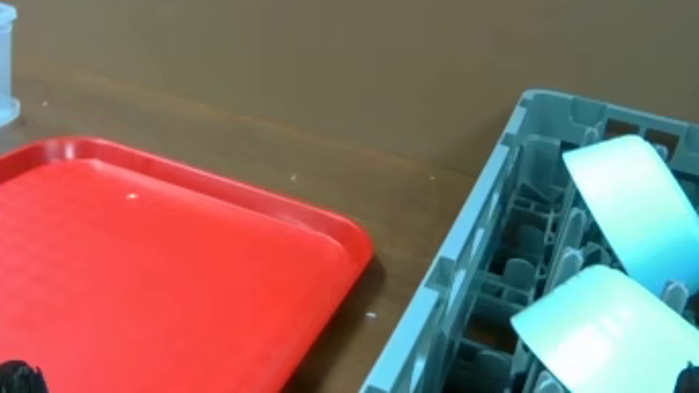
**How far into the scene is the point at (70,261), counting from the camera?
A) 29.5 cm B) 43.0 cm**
B) 43.0 cm

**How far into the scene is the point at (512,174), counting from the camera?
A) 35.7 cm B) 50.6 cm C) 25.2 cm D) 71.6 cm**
B) 50.6 cm

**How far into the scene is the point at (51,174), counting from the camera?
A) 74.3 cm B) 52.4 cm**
B) 52.4 cm

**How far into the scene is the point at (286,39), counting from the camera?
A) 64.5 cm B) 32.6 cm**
A) 64.5 cm

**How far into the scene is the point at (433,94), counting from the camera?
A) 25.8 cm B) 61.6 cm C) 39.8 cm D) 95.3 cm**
B) 61.6 cm

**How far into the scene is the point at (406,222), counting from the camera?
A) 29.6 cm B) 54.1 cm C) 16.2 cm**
B) 54.1 cm

